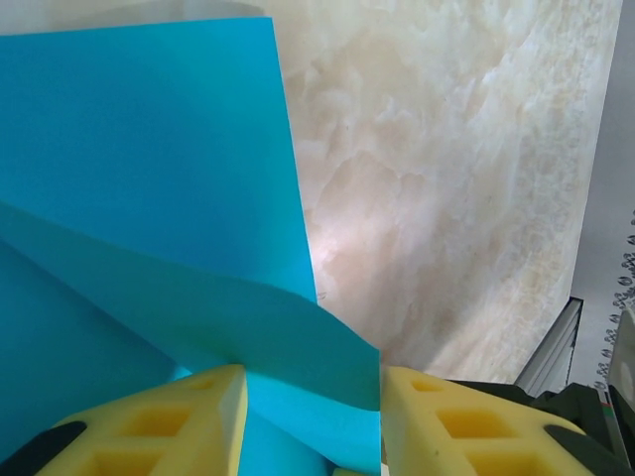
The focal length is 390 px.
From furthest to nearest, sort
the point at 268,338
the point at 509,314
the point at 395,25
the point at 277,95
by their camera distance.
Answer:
the point at 509,314
the point at 395,25
the point at 277,95
the point at 268,338

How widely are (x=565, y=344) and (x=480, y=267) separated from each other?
1.398ft

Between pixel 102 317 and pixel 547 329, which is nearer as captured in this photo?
pixel 102 317

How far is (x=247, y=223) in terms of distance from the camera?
0.108 m

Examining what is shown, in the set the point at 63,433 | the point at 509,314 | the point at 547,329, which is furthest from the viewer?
the point at 547,329

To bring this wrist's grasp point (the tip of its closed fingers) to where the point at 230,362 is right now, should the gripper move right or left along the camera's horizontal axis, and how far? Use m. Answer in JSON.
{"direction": "left", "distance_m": 0.020}

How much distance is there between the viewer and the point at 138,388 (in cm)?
9.4

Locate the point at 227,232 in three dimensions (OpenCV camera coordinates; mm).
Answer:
(-22, -2, 105)

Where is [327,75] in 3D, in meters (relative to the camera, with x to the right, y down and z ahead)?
(0.005, -0.051, 0.119)

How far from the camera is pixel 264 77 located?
3.97 inches

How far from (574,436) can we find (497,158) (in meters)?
0.198

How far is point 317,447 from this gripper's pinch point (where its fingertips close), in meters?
0.055

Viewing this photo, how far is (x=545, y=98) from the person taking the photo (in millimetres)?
268

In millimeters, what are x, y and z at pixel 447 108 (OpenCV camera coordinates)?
(61, -60, 174)

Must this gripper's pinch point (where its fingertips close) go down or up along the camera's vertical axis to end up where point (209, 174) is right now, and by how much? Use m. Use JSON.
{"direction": "up", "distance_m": 0.051}

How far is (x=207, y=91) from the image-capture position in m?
0.091

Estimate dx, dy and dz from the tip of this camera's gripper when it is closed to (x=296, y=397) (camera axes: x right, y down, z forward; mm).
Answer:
(-5, 6, 6)

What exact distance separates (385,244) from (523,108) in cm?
15.5

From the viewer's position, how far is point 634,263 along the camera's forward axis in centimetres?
51.1

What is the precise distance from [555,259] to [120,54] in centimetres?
42.8

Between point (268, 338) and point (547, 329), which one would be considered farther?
point (547, 329)

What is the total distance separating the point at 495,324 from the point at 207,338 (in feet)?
0.871

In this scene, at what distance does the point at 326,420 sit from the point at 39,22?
0.112m

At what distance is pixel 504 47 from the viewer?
0.669ft

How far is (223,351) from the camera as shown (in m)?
0.089

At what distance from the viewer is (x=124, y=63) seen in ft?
0.254
